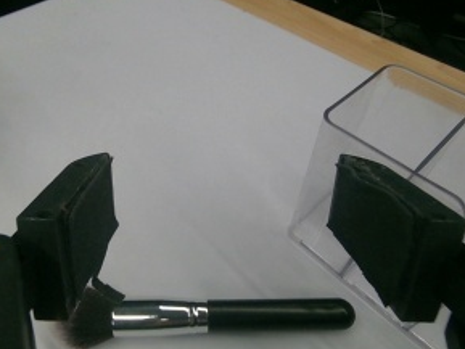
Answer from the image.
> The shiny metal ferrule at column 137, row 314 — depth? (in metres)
0.185 metres
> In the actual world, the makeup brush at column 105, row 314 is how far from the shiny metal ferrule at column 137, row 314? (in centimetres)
1.8 centimetres
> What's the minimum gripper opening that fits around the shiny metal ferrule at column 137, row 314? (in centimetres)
1.3 centimetres
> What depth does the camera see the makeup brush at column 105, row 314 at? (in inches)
7.4 inches
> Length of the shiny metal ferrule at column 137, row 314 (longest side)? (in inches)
1.9 inches
